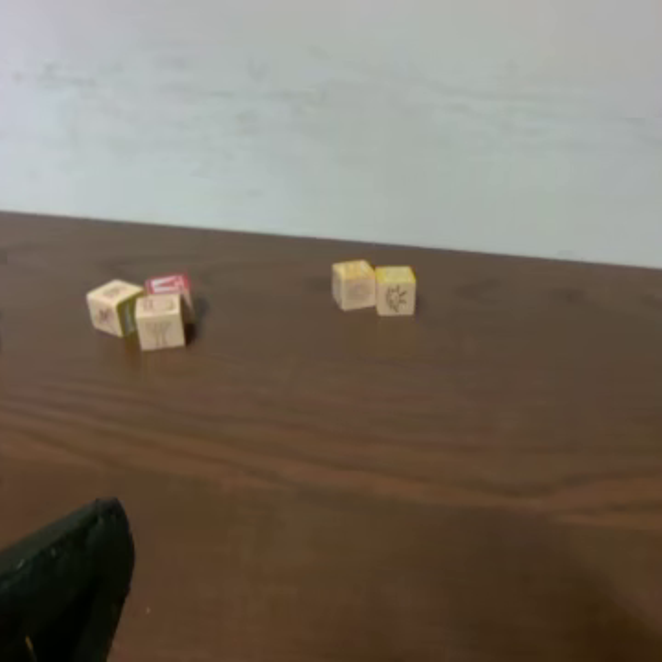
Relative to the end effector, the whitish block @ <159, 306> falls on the left.
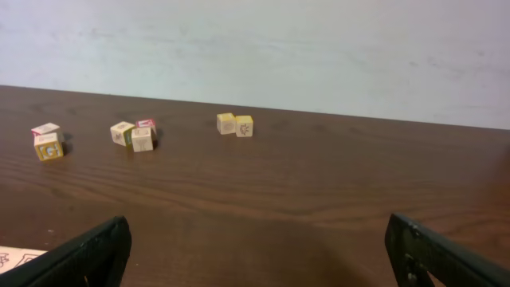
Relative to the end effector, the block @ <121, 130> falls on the left.
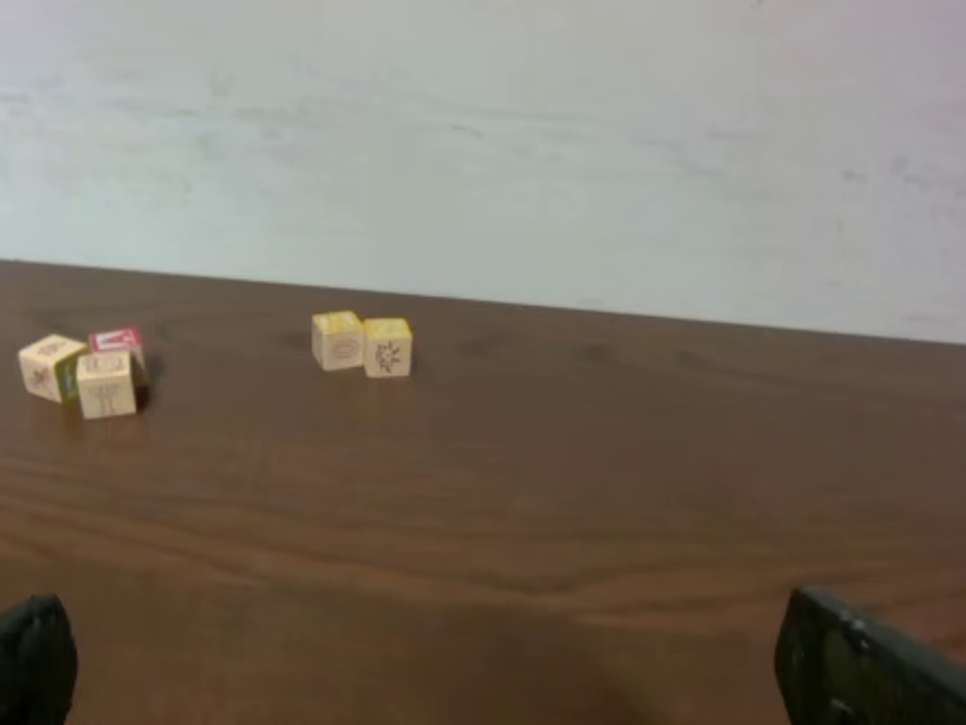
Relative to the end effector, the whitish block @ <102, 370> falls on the left.
